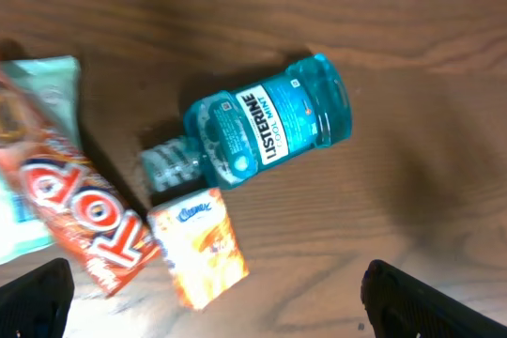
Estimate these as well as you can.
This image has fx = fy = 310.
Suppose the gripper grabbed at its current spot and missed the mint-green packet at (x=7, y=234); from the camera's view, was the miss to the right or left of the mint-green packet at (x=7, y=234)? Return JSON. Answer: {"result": "right"}
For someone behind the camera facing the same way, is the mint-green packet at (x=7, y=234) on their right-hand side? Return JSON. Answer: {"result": "no"}
